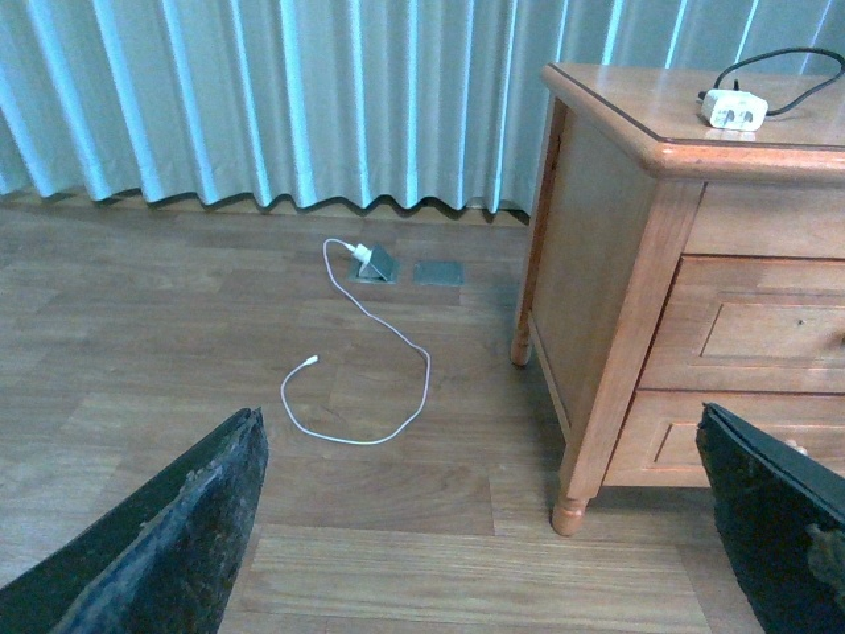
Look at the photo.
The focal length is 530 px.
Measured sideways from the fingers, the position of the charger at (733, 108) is 23.7 cm to the right.
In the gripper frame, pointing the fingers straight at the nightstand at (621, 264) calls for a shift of 17.2 cm to the right and 12.2 cm down.
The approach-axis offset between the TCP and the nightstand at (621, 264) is 36.2 cm.
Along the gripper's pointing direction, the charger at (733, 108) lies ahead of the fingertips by 36.2 cm.
